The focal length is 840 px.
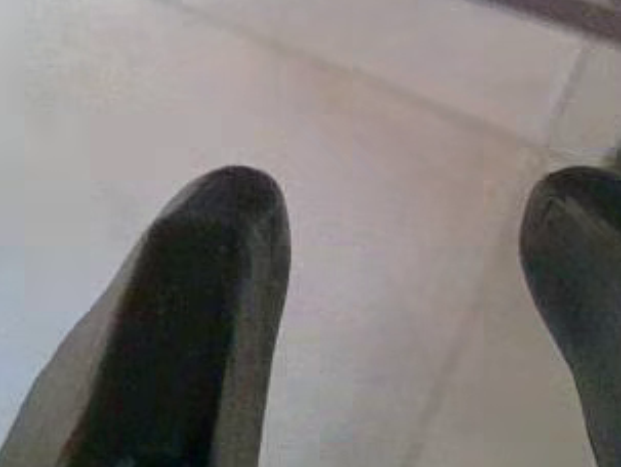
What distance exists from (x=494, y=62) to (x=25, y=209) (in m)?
0.407

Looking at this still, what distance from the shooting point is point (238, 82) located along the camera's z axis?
0.659m

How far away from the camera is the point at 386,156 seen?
0.639 m

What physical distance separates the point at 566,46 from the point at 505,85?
0.054 meters

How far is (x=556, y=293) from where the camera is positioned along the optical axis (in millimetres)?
94

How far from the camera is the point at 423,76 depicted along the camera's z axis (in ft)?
2.053

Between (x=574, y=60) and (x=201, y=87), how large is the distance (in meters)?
0.292

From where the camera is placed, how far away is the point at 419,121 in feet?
2.068

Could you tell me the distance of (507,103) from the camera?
0.614 metres

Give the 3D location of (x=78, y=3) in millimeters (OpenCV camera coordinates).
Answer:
(-192, -192, 684)

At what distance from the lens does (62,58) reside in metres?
0.693

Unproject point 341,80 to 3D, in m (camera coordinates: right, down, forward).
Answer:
(0.024, -0.119, 0.640)

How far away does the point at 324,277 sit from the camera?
66.1cm

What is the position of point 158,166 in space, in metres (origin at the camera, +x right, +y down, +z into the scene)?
(-0.123, -0.055, 0.682)

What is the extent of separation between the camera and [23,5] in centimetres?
69.7
